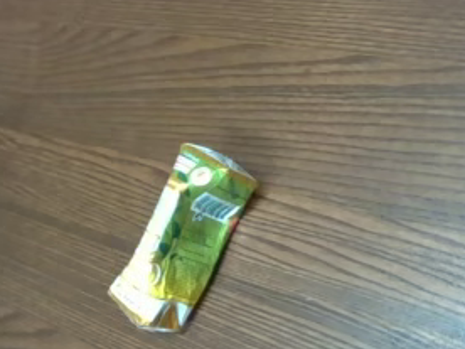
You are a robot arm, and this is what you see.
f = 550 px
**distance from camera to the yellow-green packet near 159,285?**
Roughly 0.385 meters from the viewpoint.

